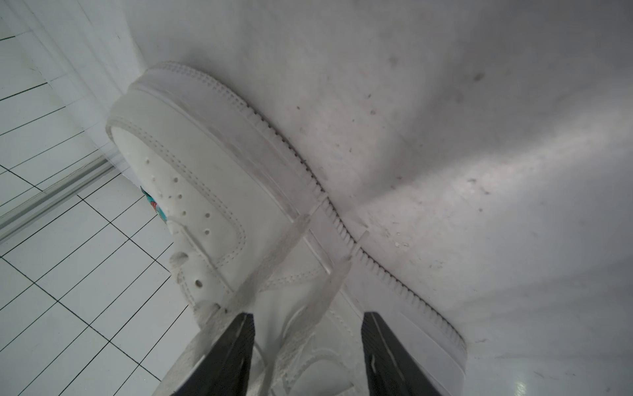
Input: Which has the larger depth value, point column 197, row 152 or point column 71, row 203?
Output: point column 71, row 203
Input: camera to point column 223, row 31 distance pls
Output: about 9.4cm
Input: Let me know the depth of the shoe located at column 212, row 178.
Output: about 10.2cm
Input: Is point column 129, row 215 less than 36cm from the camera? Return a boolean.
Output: false
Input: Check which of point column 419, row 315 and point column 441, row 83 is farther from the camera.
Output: point column 419, row 315
